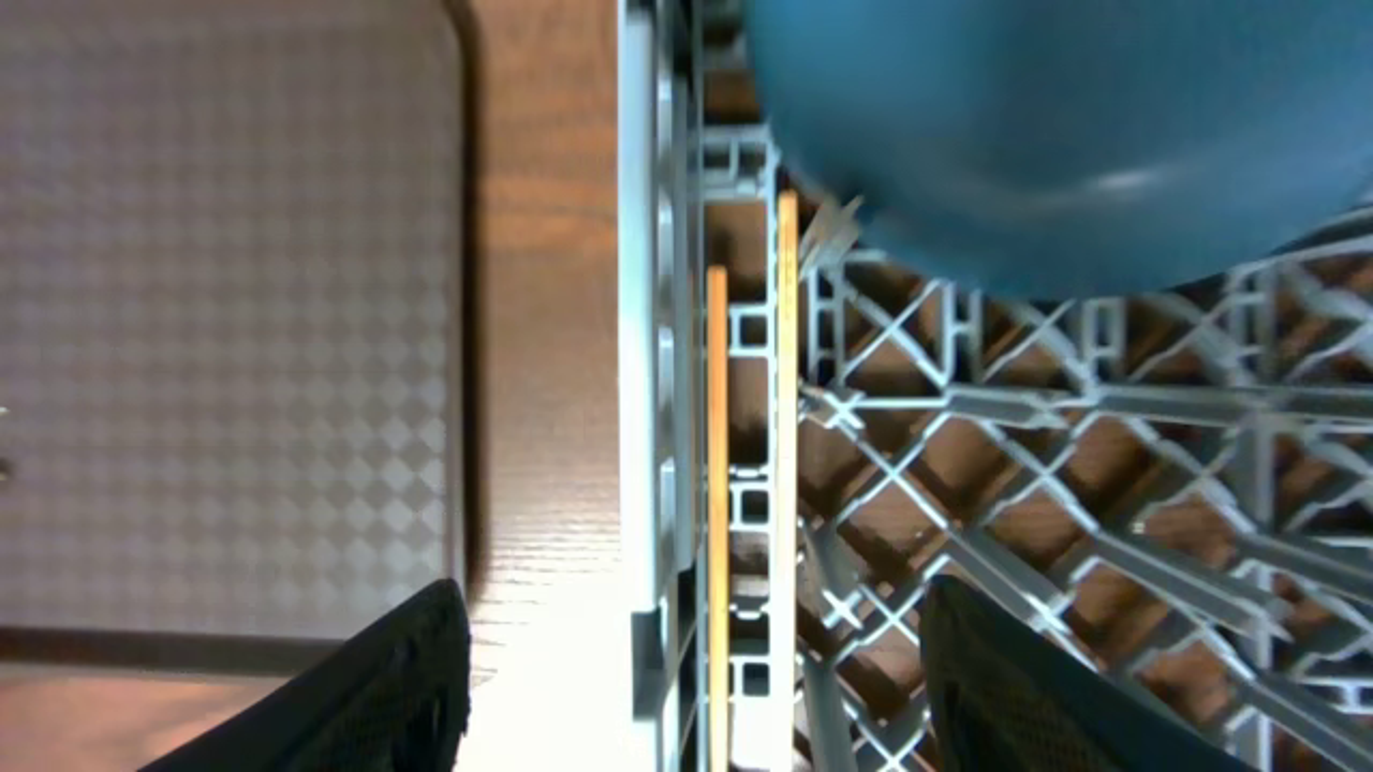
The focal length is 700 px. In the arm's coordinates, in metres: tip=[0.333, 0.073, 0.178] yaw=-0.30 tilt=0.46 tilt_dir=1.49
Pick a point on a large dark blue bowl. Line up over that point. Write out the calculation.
Large dark blue bowl: at (1084, 146)
Where the gripper would land: (728, 484)
Error right in the picture ~ 0.089 m
Error up in the picture ~ 0.095 m
Picture right, in the arm's axes = (cos(yaw), sin(yaw)) = (cos(-0.30), sin(-0.30)) = (0.955, -0.296)
Picture up, in the arm's axes = (-sin(yaw), cos(yaw)) = (0.296, 0.955)
Move = error right * picture right + error up * picture up = 0.089 * (0.955, -0.296) + 0.095 * (0.296, 0.955) = (0.113, 0.064) m
New position = tip + move = (0.333, 0.073) + (0.113, 0.064) = (0.446, 0.137) m
Distance to move = sqrt(0.113**2 + 0.064**2) = 0.130 m
Lined up before moving (within 0.02 m)? 0.130 >= 0.02, so no
